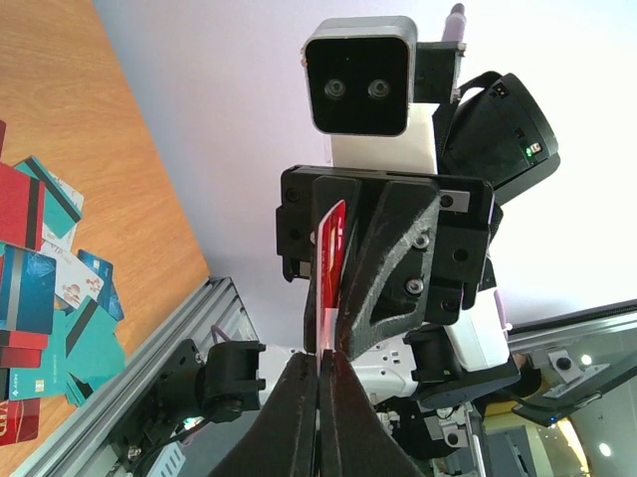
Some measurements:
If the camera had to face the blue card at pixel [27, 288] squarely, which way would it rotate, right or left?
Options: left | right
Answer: left
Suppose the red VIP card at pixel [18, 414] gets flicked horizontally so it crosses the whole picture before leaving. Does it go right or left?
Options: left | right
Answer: right
